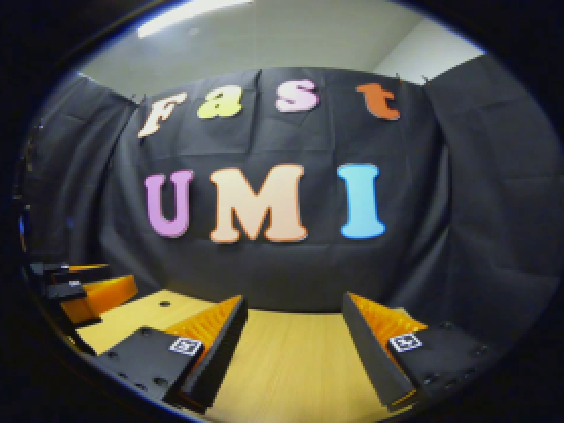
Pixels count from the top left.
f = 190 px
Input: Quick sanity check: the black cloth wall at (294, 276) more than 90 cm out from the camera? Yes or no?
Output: No.
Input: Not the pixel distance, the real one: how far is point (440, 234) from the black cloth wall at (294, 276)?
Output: The distance from point (440, 234) to the black cloth wall at (294, 276) is 63.0 cm.
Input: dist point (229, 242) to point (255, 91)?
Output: The direct distance between point (229, 242) and point (255, 91) works out to 74.2 cm.
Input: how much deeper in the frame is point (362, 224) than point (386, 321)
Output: The distance from the camera to point (362, 224) exceeds that to point (386, 321) by 54.4 cm.
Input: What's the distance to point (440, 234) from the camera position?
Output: The distance between the lens and point (440, 234) is 55.6 cm.
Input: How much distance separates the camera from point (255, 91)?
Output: Looking through the camera, point (255, 91) is about 67.2 cm away.
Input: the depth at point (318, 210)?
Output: The camera is separated from point (318, 210) by 66.1 cm.
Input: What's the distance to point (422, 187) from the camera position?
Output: The camera sees point (422, 187) at a depth of 59.3 cm.
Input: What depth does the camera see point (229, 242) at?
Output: The scene depth at point (229, 242) is 70.5 cm.
